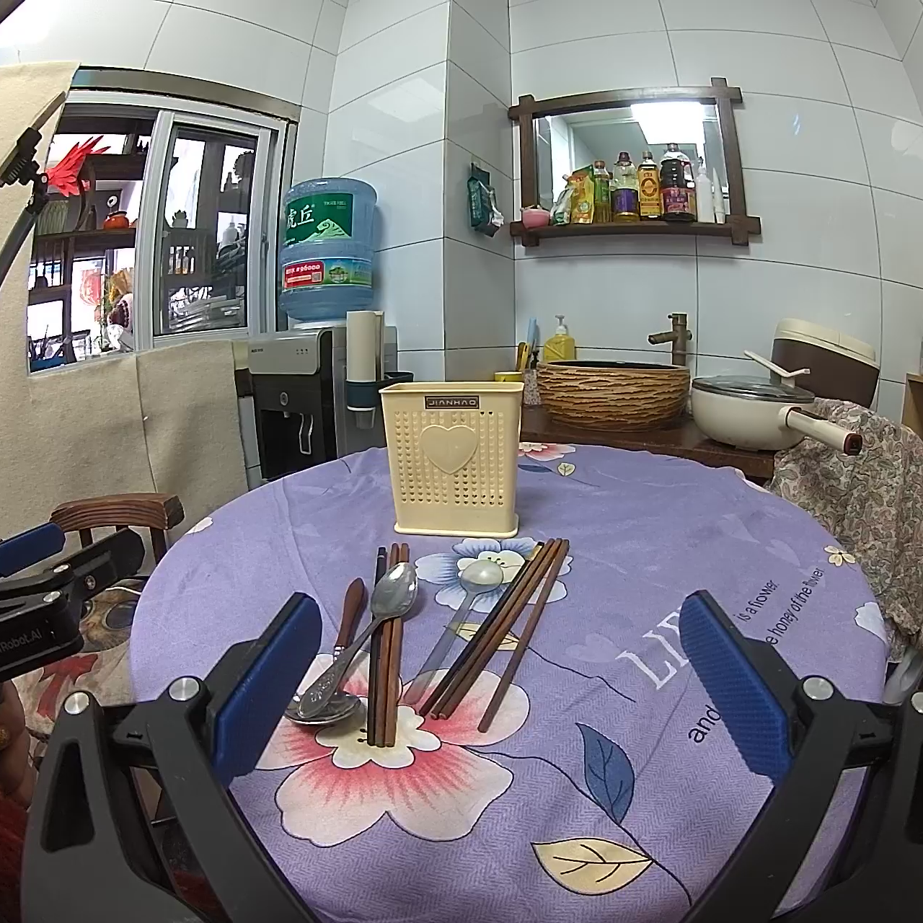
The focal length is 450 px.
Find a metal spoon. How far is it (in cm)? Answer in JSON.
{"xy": [396, 590], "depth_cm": 32.2}
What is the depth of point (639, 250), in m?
1.175
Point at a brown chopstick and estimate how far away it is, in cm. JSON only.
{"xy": [556, 564], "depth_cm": 39.4}
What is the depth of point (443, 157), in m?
0.960
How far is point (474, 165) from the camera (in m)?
1.081
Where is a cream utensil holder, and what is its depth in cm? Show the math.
Pixel: (452, 434)
Opposite edges: (389, 460), (516, 460)
Size in pixels = 516 − 389 = 127 px
Actual size ≈ 13.0 cm
Depth = focal length × actual size ÷ size in pixels = 450 × 13.0 ÷ 127 = 46.1 cm
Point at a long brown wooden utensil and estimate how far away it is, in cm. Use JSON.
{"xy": [520, 577], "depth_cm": 37.5}
